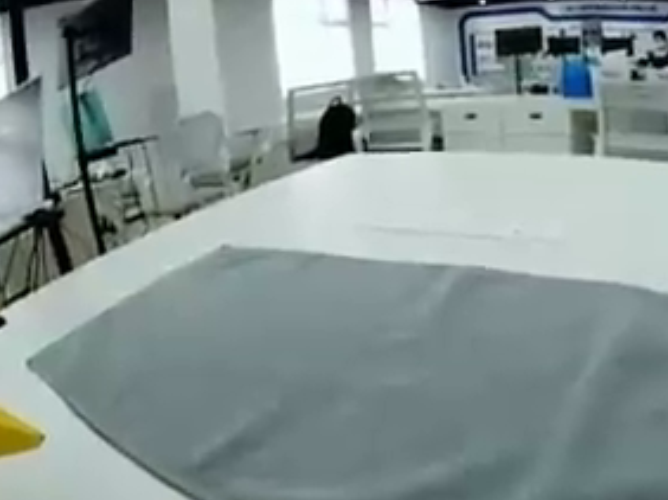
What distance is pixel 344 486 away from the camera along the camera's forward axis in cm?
25.3

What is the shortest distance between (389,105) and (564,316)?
2899 millimetres

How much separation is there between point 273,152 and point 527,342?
3269mm

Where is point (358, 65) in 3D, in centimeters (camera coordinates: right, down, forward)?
(24.9, -251.4, 652.0)

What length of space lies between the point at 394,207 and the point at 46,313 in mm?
553

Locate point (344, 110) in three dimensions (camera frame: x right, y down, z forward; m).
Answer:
(0.042, -0.862, 3.027)

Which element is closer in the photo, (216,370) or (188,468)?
(188,468)

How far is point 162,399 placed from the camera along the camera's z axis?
37.4 cm

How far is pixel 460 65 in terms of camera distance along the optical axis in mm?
6656

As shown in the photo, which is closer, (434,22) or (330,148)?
(330,148)

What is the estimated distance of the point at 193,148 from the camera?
3.717 meters

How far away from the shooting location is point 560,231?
0.575 meters

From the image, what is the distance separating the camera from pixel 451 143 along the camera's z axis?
298.5 centimetres

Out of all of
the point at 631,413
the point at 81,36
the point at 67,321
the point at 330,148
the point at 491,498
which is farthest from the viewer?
the point at 330,148

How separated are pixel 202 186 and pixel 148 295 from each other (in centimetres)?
303.7

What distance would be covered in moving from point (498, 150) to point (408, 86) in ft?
2.340

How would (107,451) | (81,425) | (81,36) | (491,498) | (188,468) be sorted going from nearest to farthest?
(491,498) → (188,468) → (107,451) → (81,425) → (81,36)

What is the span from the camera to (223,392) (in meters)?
0.367

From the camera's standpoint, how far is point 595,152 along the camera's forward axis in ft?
7.986

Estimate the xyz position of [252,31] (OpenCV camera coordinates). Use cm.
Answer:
(-88.1, -216.6, 464.2)

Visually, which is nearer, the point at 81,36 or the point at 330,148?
the point at 81,36

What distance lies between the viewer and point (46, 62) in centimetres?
397.2

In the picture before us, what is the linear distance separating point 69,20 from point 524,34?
16.652 ft
